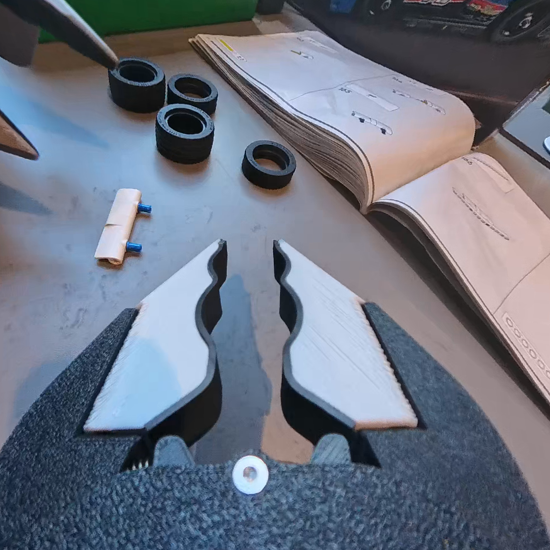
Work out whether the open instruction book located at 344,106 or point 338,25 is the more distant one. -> Point 338,25
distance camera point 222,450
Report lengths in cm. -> Roughly 14.6 cm
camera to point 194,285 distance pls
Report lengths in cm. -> Roughly 10.2 cm
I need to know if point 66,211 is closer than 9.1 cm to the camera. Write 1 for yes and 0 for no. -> 0
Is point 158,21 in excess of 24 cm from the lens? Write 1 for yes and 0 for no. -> 1
